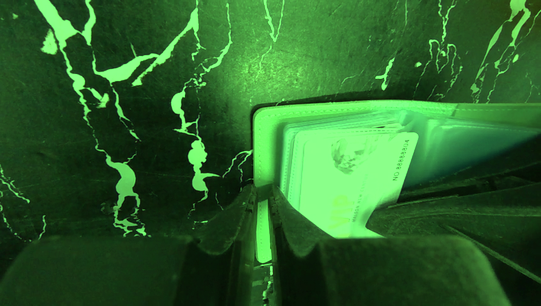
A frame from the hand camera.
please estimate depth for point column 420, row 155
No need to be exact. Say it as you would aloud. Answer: six inches
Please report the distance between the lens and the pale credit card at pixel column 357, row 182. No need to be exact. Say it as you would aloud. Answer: six inches
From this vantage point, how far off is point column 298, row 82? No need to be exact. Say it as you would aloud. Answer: five inches
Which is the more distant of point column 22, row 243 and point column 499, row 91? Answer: point column 499, row 91
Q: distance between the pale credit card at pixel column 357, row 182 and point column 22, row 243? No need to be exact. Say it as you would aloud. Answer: six inches
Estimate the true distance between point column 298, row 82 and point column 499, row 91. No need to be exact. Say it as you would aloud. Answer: five inches
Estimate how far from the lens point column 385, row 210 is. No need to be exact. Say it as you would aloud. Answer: six inches
